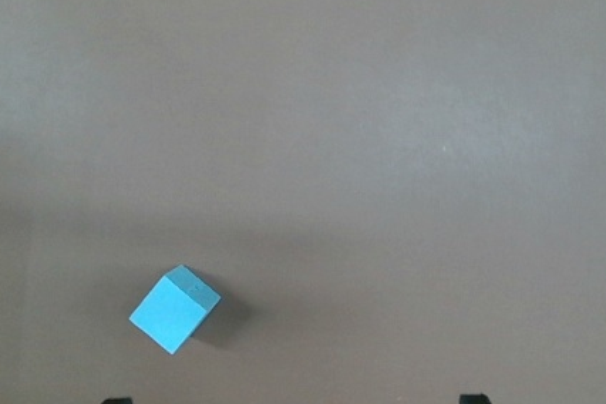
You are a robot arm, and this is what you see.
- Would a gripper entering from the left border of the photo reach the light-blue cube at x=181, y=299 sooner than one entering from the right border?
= yes
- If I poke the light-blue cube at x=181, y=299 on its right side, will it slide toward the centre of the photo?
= no
